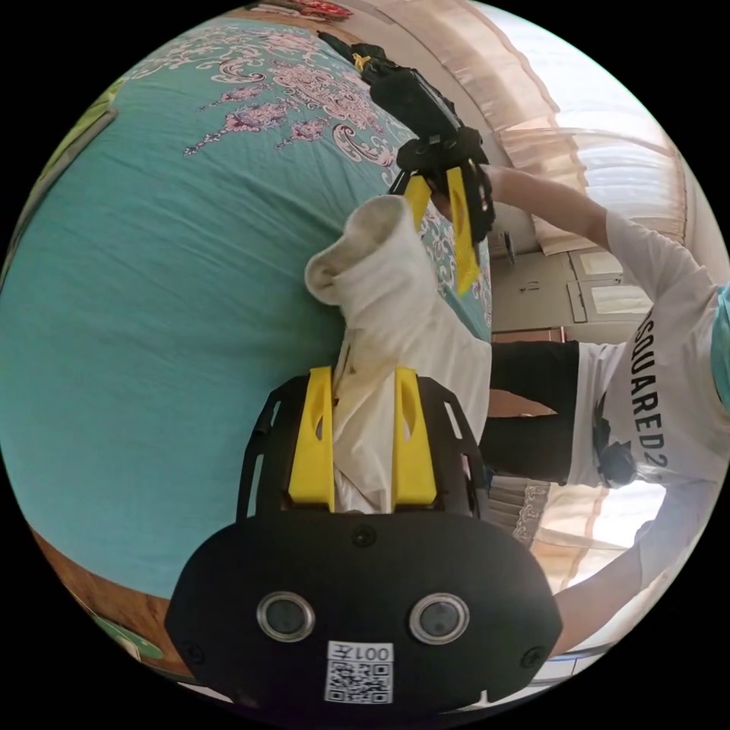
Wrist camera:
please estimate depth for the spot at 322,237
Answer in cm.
18.5 centimetres.
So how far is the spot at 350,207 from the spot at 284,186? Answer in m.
0.082 metres.
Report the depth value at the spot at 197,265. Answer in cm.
11.4 centimetres.
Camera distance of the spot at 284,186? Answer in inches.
6.0 inches.
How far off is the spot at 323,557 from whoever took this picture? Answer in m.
0.041 metres.
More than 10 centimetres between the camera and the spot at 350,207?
Yes.
